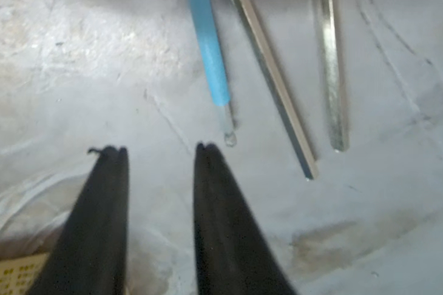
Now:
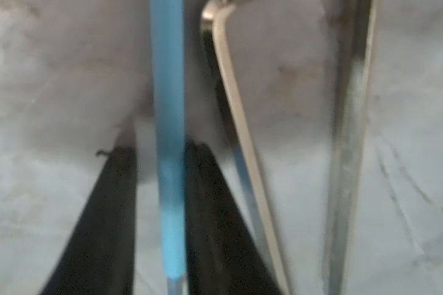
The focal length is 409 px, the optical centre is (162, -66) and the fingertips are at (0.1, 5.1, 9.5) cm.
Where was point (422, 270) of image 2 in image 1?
[422, 130]
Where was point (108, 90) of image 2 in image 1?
out of view
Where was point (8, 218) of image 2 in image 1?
[64, 60]
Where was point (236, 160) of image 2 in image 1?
[234, 1]
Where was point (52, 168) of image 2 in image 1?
[95, 12]
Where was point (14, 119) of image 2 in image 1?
out of view
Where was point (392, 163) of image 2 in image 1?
[370, 10]
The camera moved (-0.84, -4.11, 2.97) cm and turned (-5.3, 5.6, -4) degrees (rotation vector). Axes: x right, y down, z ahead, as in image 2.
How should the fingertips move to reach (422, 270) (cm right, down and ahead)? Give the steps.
In image 1: (422, 130)
Lens distortion: small
Without the rotation = (422, 130) rotated by (5.3, -5.6, 4) degrees = (349, 91)
Shift in y = 91 − 270 = -179 px
Pixels from centre = 91 − (-66) = 157 px
Depth = (focal length × move down − pixels from centre × move ahead) ÷ shift = (409 × (-4.11) − 157 × 2.97) ÷ (-179) = (-1680.99 − 466.29) ÷ (-179) = -2147.28 ÷ (-179) = 12.0 cm
Right of the camera ≈ 7.7 cm
Down from the camera ≈ 9.2 cm
From the fingertips = (right, down, depth) − fingertips = (7.7, 9.2, 12.0) − (0.1, 5.1, 9.5) = (7.6, 4.1, 2.5) cm
Between the fingers? no
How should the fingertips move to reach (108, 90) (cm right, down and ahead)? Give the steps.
In image 1: out of view, so can't triangulate
Depth by eye ≈ 8.7 cm
Right of the camera ≈ -1.1 cm
Down from the camera ≈ 3.1 cm
From the fingertips = (right, down, depth) − fingertips = (-1.1, 3.1, 8.7) − (0.1, 5.1, 9.5) = (-1.2, -2.0, -0.8) cm
Between the fingers? no
